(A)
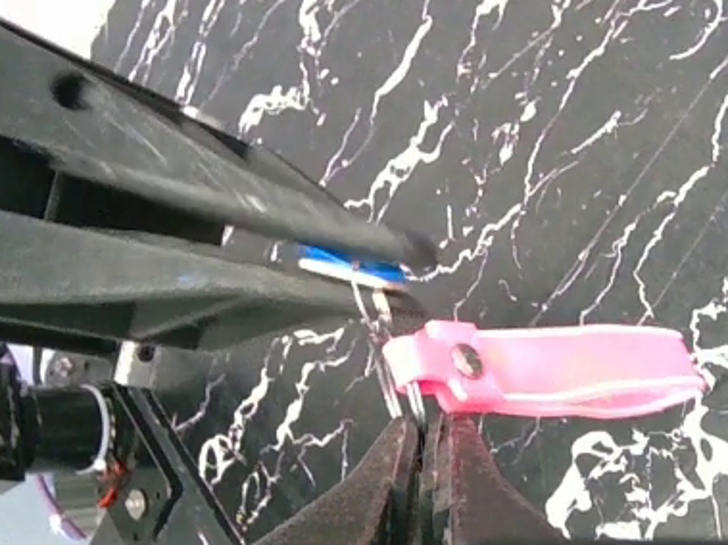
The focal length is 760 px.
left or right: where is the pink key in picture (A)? Right.
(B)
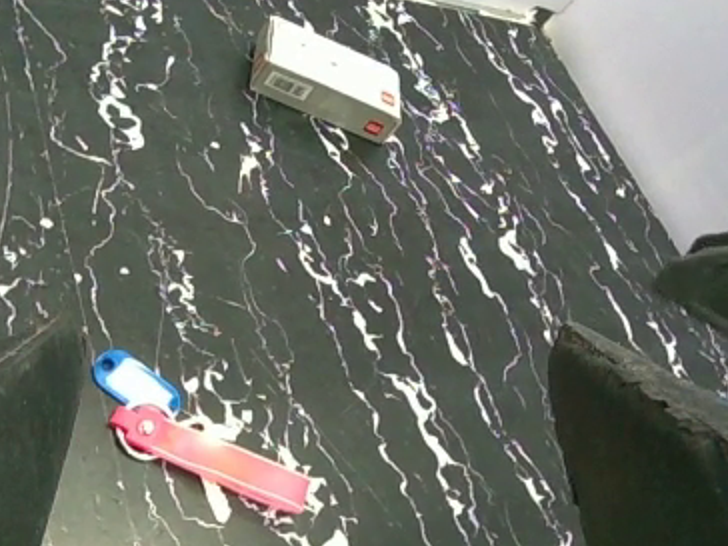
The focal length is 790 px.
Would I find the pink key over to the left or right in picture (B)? Left.
